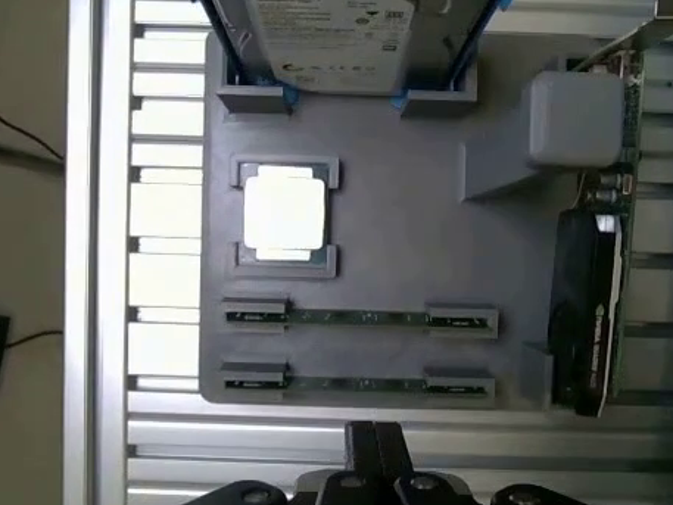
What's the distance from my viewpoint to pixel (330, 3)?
21.0 centimeters
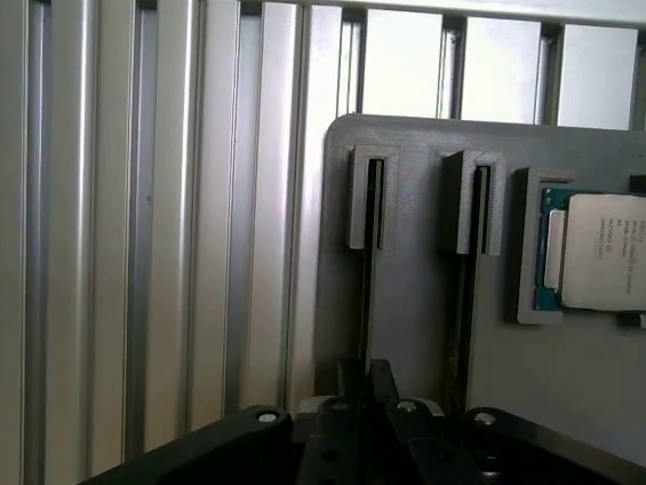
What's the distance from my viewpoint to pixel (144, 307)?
18.2 centimeters
